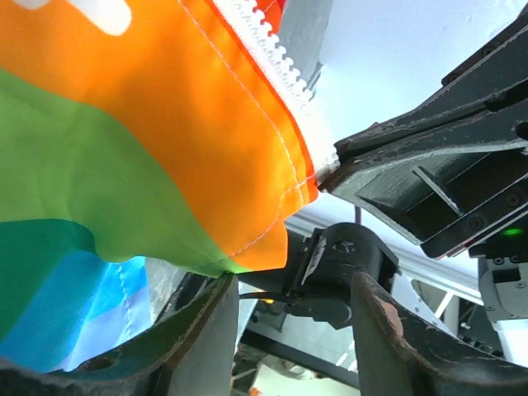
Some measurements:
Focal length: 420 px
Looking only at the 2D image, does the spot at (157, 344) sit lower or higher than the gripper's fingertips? Lower
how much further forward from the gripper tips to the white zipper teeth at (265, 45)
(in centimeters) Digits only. 2.6
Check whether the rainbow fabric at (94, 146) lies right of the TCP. No
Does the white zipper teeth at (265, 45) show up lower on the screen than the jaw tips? No
